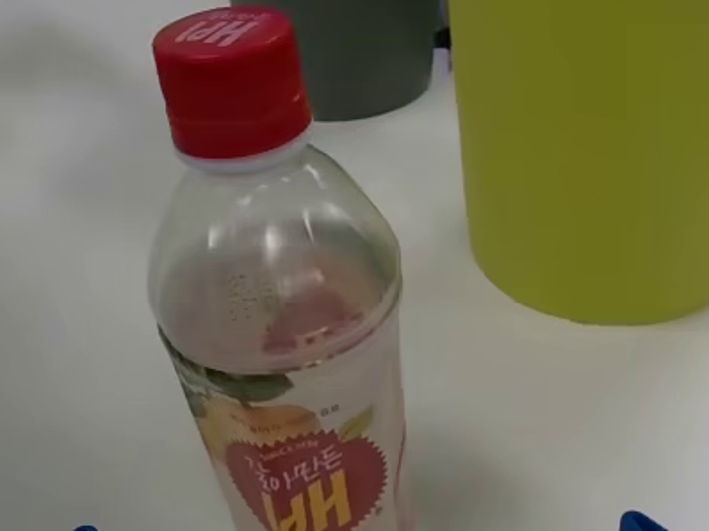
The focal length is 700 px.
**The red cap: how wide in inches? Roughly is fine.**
1 inch

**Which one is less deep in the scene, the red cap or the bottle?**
It looks like the red cap is nearer.

